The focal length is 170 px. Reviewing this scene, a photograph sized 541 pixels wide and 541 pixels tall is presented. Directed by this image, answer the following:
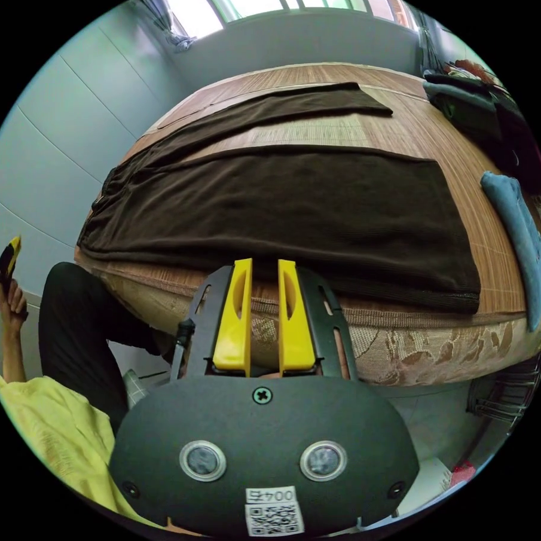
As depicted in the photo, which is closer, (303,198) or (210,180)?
(303,198)

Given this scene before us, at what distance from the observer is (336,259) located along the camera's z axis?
17.7 cm

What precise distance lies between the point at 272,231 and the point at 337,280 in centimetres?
10.3

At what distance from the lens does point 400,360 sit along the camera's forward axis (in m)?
0.14

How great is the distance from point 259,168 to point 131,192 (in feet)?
1.35

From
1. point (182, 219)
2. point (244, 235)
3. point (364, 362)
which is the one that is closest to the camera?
point (364, 362)

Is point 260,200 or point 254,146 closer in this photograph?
point 260,200

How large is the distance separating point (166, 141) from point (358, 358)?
0.82 meters

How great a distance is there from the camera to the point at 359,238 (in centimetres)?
18.8

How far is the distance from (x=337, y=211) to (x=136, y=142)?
118.1cm

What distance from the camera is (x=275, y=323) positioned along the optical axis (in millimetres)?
186

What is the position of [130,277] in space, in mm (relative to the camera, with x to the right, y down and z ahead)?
(-294, 15, 276)

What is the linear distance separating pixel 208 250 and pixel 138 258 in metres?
0.18

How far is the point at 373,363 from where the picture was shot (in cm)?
15.2

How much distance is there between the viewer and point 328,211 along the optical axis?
210 mm

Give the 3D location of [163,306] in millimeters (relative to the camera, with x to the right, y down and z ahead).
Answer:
(-177, 61, 240)

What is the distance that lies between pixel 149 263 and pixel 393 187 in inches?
17.19

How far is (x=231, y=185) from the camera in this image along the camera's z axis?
0.879 ft

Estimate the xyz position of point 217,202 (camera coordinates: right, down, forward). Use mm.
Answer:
(-89, -115, 261)

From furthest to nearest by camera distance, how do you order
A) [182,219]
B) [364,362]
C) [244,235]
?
[182,219]
[244,235]
[364,362]

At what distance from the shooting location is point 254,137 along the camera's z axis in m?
0.32

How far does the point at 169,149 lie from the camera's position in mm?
401

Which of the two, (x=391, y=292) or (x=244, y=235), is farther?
(x=244, y=235)
